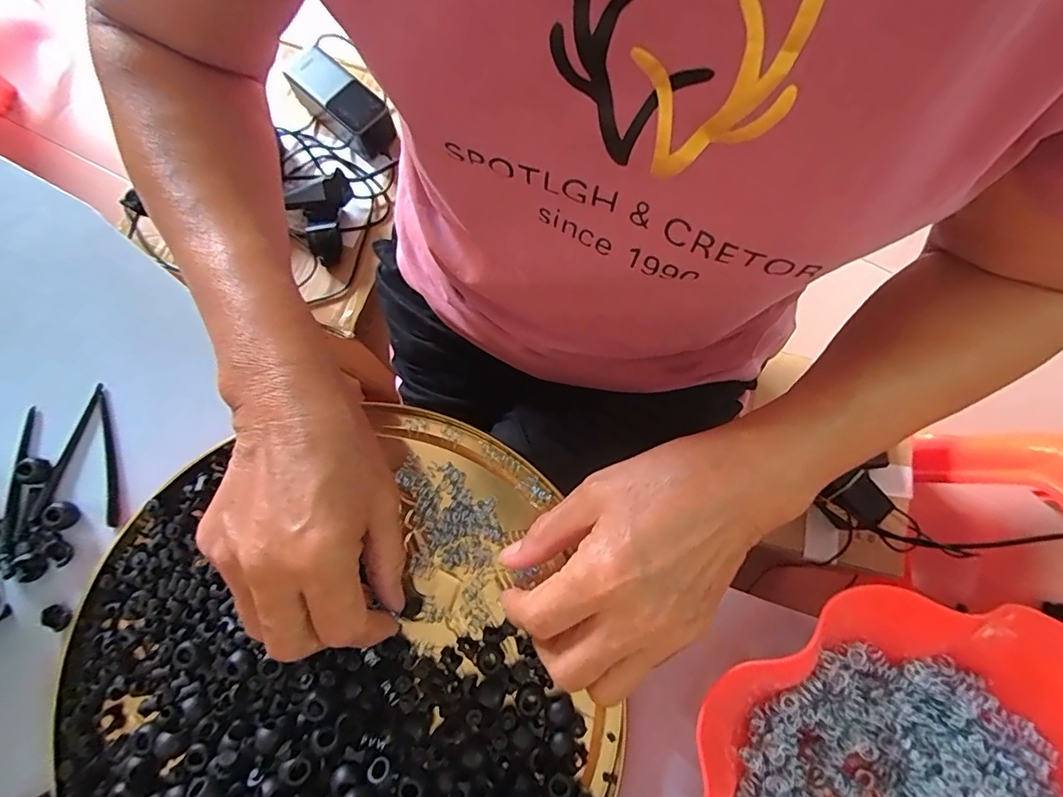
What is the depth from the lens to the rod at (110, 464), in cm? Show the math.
Opposite edges: (102, 384), (113, 528)
Real size across the line of sight ≈ 8.7 cm
Size in the image = √((113 − 102)² + (528 − 384)²) = 144 px
Focal length ≈ 520 px
Distance from the camera = focal length × real size / size in the image = 520 × 8.7 / 144 = 31.4 cm
